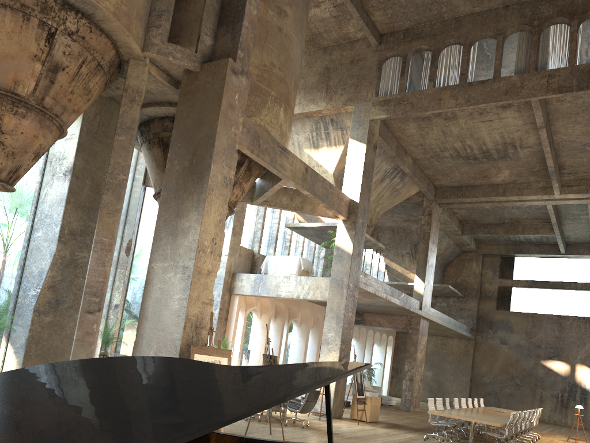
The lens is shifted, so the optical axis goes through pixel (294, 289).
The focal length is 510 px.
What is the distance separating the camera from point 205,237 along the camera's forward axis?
8458mm

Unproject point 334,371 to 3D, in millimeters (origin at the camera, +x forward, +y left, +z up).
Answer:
(1846, -144, -295)

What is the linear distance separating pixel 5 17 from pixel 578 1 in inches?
504

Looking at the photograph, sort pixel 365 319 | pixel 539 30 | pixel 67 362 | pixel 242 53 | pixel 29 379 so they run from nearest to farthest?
pixel 29 379
pixel 67 362
pixel 242 53
pixel 539 30
pixel 365 319

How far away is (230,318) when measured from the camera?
17099 millimetres

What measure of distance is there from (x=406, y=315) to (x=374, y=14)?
11.3 meters

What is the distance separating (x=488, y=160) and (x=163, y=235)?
13.5m

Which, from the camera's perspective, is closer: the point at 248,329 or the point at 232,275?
the point at 232,275

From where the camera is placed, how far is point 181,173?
348 inches

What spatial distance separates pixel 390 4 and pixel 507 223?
549 inches

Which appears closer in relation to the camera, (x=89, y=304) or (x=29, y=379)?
(x=29, y=379)

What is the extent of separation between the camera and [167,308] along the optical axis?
8.41m

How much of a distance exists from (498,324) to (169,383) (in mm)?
28857

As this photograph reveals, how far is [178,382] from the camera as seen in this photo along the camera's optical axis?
5.66ft

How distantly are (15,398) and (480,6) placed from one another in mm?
15687

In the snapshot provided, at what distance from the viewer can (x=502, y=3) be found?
13491 millimetres

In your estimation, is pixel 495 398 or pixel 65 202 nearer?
pixel 65 202

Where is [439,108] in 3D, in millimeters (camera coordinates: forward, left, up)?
(13982, -3985, 5001)

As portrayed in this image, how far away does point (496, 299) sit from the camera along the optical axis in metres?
28.4

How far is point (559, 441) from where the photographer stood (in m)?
17.0

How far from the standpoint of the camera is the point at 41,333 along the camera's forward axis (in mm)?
10160

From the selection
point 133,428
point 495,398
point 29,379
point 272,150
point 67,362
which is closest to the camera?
point 133,428

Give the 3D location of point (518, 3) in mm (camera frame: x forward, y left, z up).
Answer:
(13362, -5892, 7547)
